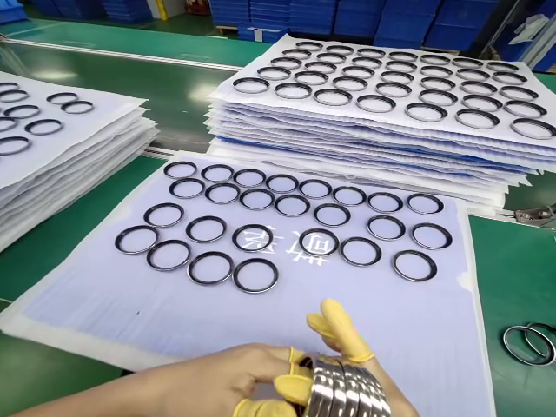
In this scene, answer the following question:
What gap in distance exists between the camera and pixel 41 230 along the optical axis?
20.34 inches

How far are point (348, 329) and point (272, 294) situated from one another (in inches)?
5.59

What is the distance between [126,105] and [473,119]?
615mm

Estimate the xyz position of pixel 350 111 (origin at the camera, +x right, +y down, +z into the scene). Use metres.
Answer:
(0.098, -0.174, 0.362)

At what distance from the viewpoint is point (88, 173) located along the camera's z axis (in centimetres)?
54.0

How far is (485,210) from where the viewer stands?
0.462 m

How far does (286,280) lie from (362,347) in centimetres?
15.4

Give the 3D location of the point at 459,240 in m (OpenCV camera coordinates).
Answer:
(0.260, 0.060, 0.380)

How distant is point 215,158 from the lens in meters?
0.496

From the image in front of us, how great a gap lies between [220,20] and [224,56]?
138.70 inches

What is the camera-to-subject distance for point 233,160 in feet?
1.605

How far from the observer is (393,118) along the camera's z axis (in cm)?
35.1

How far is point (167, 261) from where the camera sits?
36.3cm

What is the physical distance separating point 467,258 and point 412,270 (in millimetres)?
85

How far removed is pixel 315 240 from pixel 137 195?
0.295 meters

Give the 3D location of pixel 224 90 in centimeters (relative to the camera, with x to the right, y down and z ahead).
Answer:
(-7.7, -22.7, 39.5)

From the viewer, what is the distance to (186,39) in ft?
4.246

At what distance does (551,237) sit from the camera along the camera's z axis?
0.484 metres
